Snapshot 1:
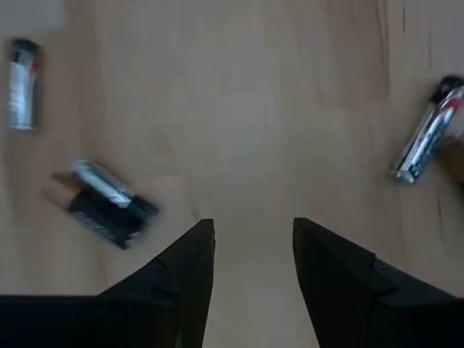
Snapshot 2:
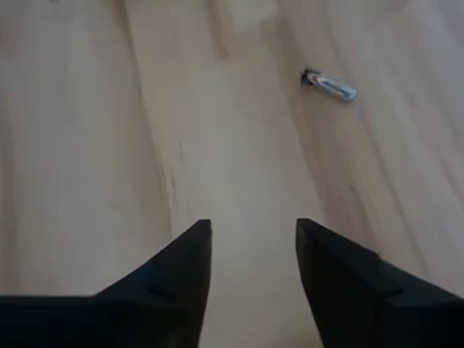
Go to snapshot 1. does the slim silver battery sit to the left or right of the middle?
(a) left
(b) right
b
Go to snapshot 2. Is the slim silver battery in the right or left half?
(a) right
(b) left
a
